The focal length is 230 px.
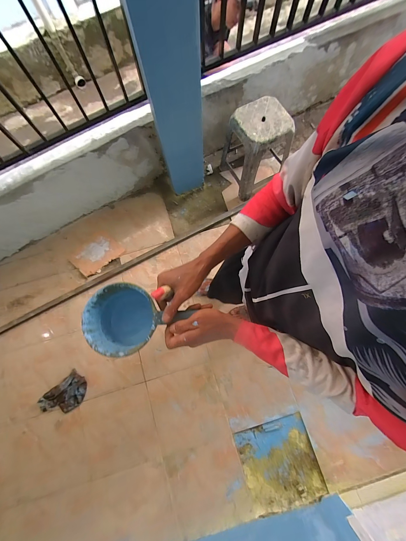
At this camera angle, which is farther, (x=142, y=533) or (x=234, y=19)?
(x=234, y=19)

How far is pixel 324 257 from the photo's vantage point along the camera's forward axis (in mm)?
284

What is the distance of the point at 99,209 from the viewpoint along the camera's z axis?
1590 mm

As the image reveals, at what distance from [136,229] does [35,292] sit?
2.508 ft

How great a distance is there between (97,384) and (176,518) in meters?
0.79

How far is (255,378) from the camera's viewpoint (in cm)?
127.5

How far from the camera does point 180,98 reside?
1205mm

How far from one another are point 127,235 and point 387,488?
2.05 metres

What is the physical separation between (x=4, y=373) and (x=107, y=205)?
3.926 ft

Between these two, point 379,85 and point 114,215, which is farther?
point 114,215

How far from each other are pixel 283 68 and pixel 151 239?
1.28 m

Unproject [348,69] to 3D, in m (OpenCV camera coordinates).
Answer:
(1.002, -1.382, 1.594)

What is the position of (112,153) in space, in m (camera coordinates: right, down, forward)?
(-0.504, -0.650, 1.285)

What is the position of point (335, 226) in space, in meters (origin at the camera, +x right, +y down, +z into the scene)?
(0.148, -0.049, 0.258)

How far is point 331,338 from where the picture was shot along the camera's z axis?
0.29m

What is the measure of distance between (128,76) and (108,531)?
309.1 cm

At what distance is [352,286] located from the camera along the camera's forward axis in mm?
256

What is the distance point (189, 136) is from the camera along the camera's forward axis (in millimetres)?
1452

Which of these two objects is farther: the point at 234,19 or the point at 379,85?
the point at 234,19

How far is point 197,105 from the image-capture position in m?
1.33

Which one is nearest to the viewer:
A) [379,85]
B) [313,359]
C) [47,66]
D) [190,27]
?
[379,85]

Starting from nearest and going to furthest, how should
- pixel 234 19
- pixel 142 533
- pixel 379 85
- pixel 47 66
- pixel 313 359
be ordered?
pixel 379 85
pixel 313 359
pixel 142 533
pixel 234 19
pixel 47 66

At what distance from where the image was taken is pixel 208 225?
1545 millimetres
